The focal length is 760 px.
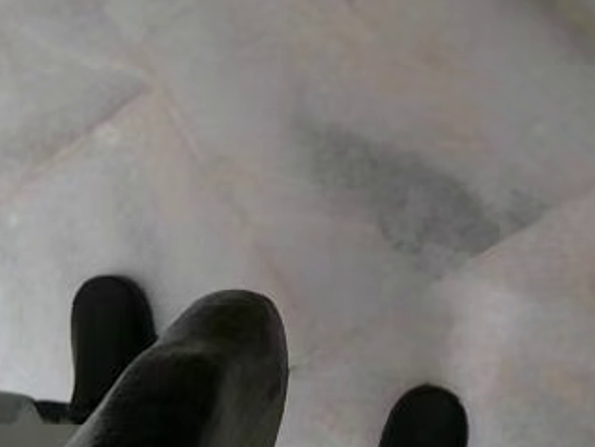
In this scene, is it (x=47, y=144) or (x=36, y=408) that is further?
(x=47, y=144)

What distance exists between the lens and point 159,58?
2.249 ft

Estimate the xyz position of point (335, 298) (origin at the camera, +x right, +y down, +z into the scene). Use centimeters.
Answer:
(3.4, 6.4, 64.6)

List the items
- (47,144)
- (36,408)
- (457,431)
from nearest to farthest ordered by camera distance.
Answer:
(36,408) < (457,431) < (47,144)

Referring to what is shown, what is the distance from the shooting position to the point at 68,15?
27.71 inches

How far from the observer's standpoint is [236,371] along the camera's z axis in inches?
3.03

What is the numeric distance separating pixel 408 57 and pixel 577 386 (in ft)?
1.029

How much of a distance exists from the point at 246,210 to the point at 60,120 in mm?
184

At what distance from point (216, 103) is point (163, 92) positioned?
0.157ft

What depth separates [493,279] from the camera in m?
0.625

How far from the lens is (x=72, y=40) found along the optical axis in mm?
701

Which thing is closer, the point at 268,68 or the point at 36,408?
the point at 36,408

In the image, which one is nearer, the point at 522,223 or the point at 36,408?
the point at 36,408

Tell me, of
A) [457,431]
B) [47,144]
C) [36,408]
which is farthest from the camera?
[47,144]

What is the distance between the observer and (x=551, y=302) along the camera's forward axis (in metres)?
0.617

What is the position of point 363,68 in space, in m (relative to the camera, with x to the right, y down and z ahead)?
(0.058, -0.133, 0.653)

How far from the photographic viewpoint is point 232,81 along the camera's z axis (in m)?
0.672

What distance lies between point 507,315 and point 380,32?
265 mm

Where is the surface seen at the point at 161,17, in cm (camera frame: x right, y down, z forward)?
(-11.6, -17.9, 68.8)

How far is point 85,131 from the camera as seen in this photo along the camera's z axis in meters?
0.691

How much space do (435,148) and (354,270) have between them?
124 mm

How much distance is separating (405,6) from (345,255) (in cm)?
21.8

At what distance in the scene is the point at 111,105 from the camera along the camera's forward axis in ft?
2.261
